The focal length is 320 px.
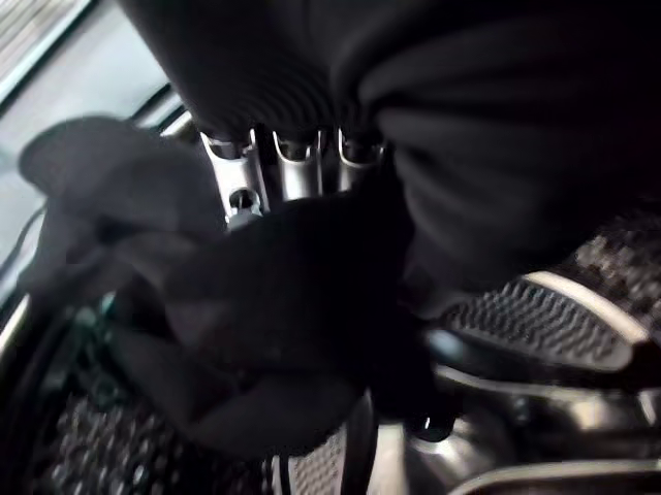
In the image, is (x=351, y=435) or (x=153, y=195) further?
(x=351, y=435)

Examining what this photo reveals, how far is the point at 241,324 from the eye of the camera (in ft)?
0.28

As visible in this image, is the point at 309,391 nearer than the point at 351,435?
Yes

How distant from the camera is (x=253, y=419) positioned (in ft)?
0.33

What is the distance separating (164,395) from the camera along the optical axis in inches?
4.22

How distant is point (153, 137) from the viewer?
4.97 inches

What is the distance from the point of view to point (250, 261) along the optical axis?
0.280 feet

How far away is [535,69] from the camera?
0.04m

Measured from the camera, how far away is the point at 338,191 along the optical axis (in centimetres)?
9.1

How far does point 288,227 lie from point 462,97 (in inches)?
2.14

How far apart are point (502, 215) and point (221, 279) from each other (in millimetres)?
67

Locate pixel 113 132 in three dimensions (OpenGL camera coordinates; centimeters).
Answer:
(-8.6, 5.1, -12.5)

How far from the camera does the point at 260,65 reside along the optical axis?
0.05m

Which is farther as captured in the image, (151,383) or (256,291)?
(151,383)

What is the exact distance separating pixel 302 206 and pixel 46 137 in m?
0.11

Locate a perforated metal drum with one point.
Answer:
[537,315]

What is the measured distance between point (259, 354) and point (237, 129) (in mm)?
57

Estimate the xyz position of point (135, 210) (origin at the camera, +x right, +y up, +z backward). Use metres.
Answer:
(-0.074, 0.020, -0.119)
